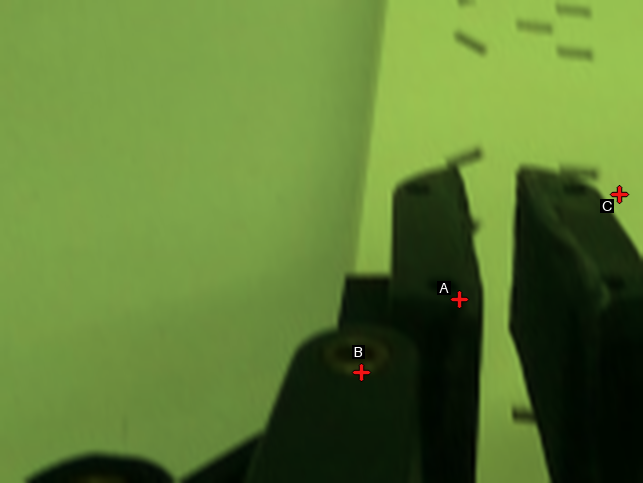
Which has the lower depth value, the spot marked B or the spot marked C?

For the spot marked B versus the spot marked C, closer to the camera is the spot marked B.

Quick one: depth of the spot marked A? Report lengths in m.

The spot marked A sits 0.078m from the camera.

